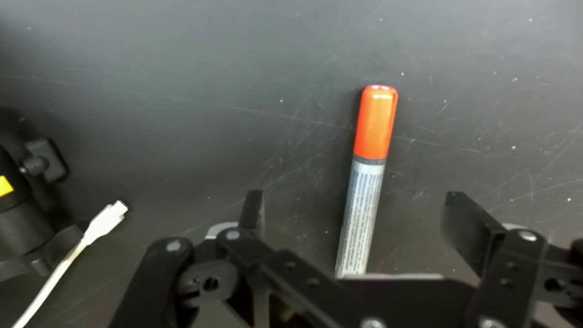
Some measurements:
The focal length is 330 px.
Operator: Determine whether the point at (237, 254) or the point at (237, 180) is closer to the camera.
A: the point at (237, 180)
B: the point at (237, 254)
Robot: B: the point at (237, 254)
Operator: Determine whether the white plug at (105, 220) or the point at (472, 40) is closer to the camera.
A: the point at (472, 40)
B: the white plug at (105, 220)
Robot: A: the point at (472, 40)
Operator: Estimate the camera's range to the point at (331, 117).
A: 306 mm
B: 185 mm
Robot: B: 185 mm
Operator: what depth is the point at (186, 145) at
A: 79 mm
B: 122 mm
C: 51 mm
D: 189 mm
Robot: D: 189 mm
Operator: The point at (500, 38): more than 300 mm from the lens or not?
A: No
B: Yes
Robot: A: No
